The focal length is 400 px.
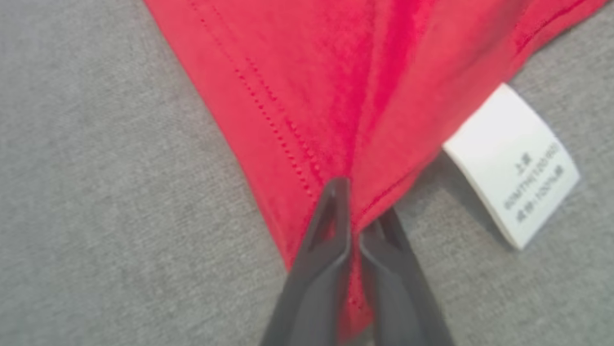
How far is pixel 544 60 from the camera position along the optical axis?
10.0 cm

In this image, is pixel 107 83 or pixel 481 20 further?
pixel 107 83

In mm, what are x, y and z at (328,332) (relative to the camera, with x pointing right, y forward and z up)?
(4, 66, -25)

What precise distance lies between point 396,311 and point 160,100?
0.095 m

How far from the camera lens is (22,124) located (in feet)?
0.455

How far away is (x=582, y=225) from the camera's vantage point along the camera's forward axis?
0.091 metres

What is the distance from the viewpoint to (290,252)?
10.3cm

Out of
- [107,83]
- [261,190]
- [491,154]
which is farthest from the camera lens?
[107,83]

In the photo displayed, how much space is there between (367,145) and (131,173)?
0.226 ft

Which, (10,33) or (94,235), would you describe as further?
(10,33)

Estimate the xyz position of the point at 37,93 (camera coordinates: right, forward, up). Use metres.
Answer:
(-0.089, 0.141, 0.027)

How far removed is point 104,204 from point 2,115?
56 millimetres

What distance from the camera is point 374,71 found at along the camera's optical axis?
10.6 centimetres

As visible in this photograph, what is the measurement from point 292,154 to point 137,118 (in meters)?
0.052

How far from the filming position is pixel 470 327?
9.4 centimetres

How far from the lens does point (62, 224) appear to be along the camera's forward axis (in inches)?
4.88

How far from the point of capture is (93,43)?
0.465ft

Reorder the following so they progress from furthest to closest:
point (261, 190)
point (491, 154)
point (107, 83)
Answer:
1. point (107, 83)
2. point (261, 190)
3. point (491, 154)

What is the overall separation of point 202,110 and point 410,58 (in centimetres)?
6.2

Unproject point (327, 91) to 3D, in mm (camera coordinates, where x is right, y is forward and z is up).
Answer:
(5, 110, 22)

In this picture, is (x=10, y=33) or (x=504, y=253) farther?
(x=10, y=33)

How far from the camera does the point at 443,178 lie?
0.101 metres
